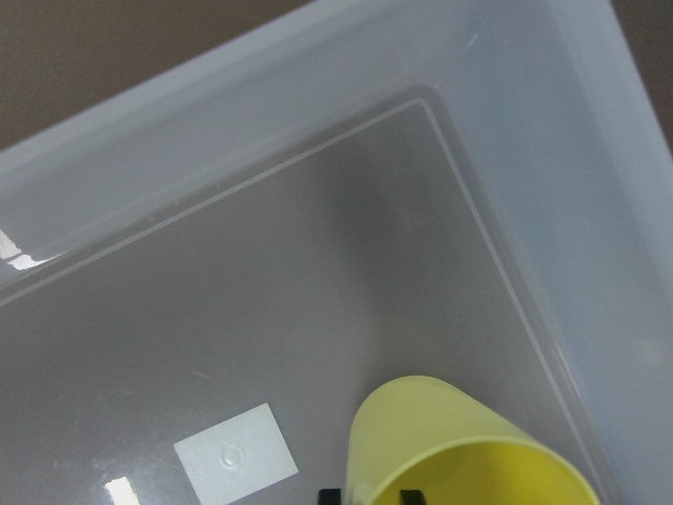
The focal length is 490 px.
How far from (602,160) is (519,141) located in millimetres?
39

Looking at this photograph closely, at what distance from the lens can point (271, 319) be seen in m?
0.215

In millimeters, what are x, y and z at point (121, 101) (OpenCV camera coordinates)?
(-91, -65, 206)

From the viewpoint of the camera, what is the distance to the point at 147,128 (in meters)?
0.207

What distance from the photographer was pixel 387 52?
0.212m

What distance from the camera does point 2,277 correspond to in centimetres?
20.7

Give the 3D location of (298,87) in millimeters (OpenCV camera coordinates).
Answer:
(-17, -72, 211)

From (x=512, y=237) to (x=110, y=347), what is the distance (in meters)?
0.183

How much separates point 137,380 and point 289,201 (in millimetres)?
102

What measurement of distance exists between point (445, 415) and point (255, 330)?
8.8 cm

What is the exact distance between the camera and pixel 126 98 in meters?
0.206

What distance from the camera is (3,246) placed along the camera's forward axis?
20.6 centimetres

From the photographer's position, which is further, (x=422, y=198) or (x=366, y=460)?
(x=422, y=198)

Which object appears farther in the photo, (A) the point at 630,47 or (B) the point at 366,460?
(A) the point at 630,47

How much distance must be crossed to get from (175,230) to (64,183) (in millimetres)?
50

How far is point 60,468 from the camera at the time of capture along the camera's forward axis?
21.3 cm

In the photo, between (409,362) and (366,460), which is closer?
(366,460)

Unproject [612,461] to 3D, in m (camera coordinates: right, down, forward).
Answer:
(0.131, 0.098, 0.232)

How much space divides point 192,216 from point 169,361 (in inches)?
2.53

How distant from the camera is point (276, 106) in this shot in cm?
21.1

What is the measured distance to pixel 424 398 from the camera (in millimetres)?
193
